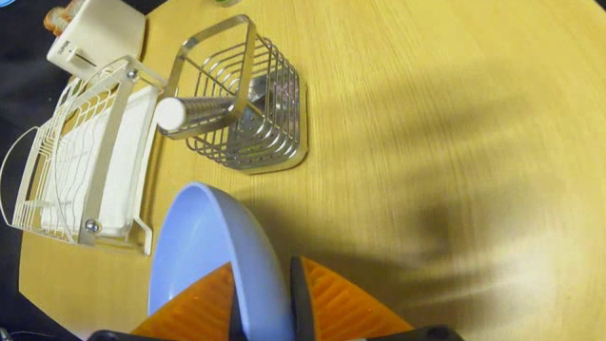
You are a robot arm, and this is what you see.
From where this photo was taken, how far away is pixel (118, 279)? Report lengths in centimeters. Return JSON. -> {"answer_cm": 30.8}
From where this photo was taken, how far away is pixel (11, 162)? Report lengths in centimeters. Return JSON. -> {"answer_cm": 74.2}
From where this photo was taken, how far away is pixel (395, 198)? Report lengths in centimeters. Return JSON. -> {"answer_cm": 19.2}
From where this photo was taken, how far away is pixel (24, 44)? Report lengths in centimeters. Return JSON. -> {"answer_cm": 54.5}
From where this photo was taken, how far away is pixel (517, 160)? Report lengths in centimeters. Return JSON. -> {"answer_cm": 15.5}
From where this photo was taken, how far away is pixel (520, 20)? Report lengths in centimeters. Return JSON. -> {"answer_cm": 17.1}
